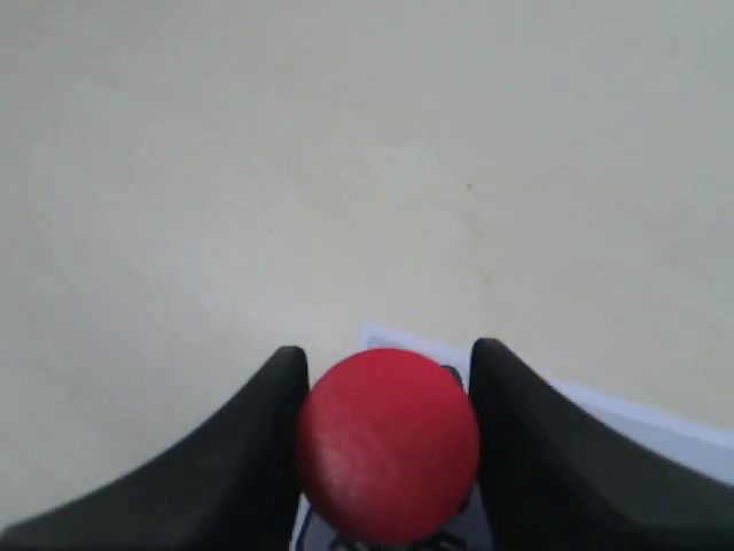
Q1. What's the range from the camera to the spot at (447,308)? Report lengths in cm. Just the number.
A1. 18.3

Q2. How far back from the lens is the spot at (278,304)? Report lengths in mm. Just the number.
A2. 192

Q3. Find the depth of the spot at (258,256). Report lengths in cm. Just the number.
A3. 20.1

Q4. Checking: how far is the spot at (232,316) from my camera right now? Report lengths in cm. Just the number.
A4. 19.3

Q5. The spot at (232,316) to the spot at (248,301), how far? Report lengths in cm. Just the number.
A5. 0.7

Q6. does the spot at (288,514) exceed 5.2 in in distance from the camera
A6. No

